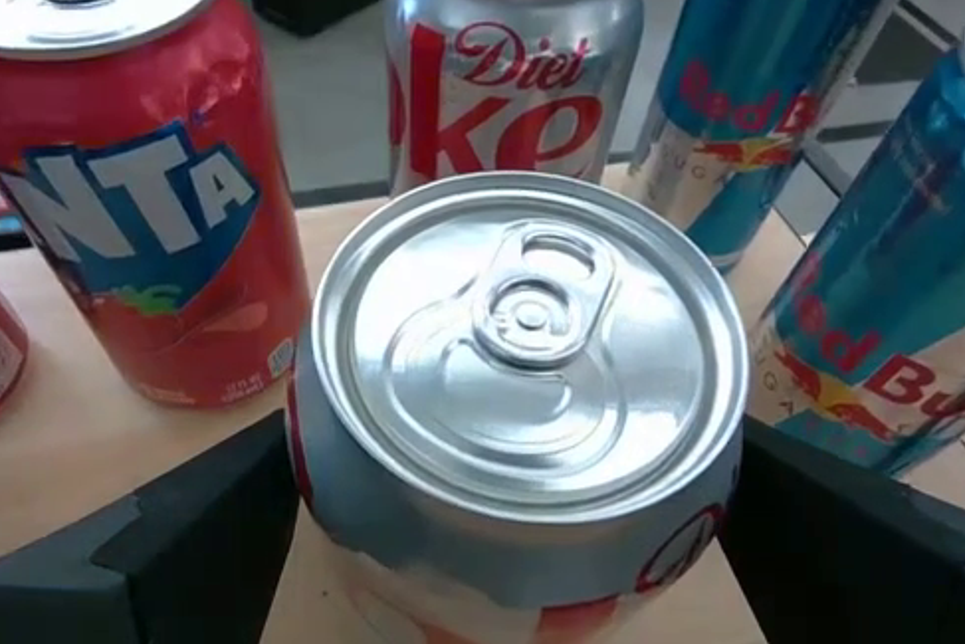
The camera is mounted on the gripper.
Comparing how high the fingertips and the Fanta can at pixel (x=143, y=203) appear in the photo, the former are lower.
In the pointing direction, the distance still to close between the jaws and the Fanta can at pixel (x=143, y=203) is 4 cm.
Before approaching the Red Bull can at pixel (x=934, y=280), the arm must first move 8 cm to the right and 2 cm up.
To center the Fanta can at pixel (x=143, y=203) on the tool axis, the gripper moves 8 cm to the left and 4 cm up.
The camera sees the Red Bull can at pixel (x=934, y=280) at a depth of 12 cm.
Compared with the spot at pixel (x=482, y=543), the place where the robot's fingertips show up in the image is higher.
